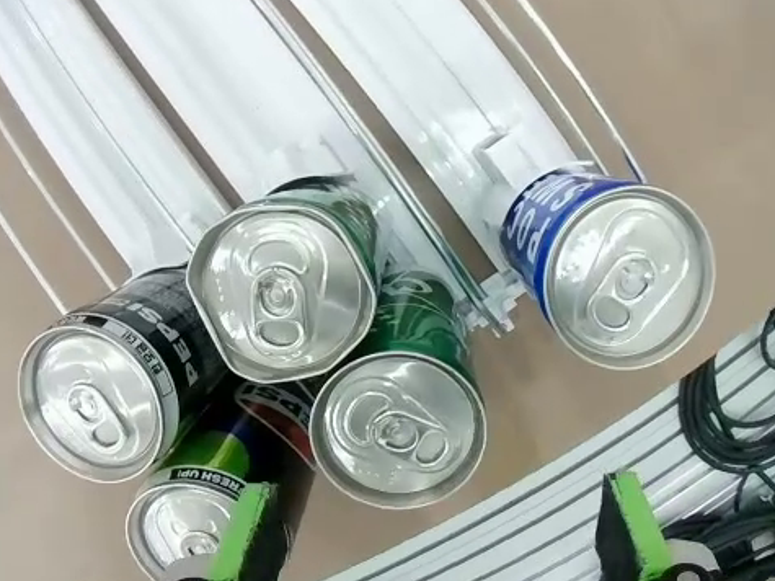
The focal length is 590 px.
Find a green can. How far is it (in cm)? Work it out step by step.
Position in the image: (283, 276)
Edges: (257, 199), (338, 361)
Size in the image = sqrt((338 - 257)**2 + (361 - 199)**2) = 181 px
Real size ~ 4.9 cm
Distance = focal length * real size / size in the image = 590 * 4.9 / 181 = 16.0 cm
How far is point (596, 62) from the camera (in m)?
0.259
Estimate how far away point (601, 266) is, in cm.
14.8
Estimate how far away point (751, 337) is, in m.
0.420
